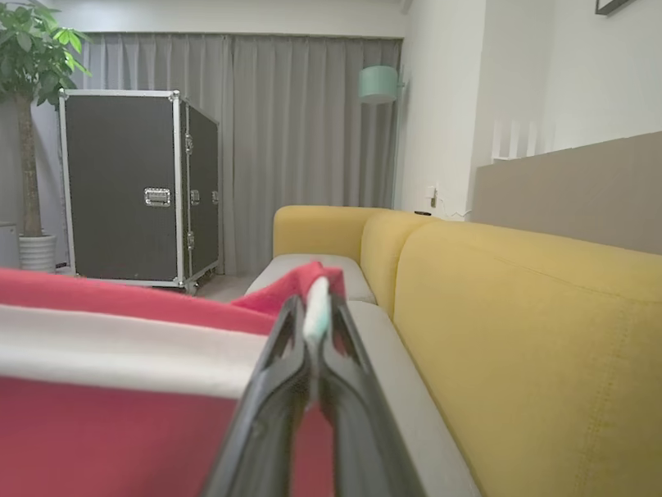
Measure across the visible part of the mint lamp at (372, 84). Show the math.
Physical span ≈ 29.4 cm
Edge pixels: (358, 84), (399, 86)
Span in the image = √((399 - 358)² + (86 - 84)²) = 41 px
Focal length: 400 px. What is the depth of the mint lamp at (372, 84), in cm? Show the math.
Depth = focal length × physical span / span in the image = 400 × 29.4 / 41 = 286.8 cm
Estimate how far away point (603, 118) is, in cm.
124.7
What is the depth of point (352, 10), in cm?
319.8
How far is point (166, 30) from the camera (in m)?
3.255
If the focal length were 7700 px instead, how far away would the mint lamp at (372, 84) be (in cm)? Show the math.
Depth = focal length × physical span / span in the image = 7700 × 29.4 / 41 = 5521.5 cm
